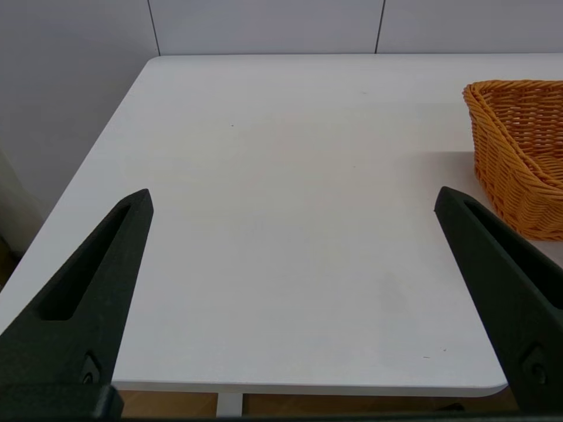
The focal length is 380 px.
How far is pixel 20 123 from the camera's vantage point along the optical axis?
30.66 inches

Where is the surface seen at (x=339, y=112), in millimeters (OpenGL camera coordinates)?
(83, 140, -544)

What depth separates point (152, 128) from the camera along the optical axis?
0.51m

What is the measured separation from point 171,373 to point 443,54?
2.298ft

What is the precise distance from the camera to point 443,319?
306 mm

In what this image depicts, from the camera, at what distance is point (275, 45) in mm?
687

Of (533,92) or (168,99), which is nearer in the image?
(533,92)

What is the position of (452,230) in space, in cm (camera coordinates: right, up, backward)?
(5.2, -0.6, -11.7)

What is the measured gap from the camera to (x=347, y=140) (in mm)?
491

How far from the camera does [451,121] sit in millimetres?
530

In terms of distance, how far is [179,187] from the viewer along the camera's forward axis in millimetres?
420

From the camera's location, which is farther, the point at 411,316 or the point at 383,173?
the point at 383,173

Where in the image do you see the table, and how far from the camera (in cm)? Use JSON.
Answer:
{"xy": [272, 206], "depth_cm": 39.8}

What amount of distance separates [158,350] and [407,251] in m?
0.23

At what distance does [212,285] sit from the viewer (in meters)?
0.33

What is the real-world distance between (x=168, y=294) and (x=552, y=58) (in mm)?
775

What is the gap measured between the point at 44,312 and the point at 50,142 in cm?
88.7

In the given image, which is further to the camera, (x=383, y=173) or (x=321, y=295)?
(x=383, y=173)

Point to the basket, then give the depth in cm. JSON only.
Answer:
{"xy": [536, 170], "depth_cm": 30.6}
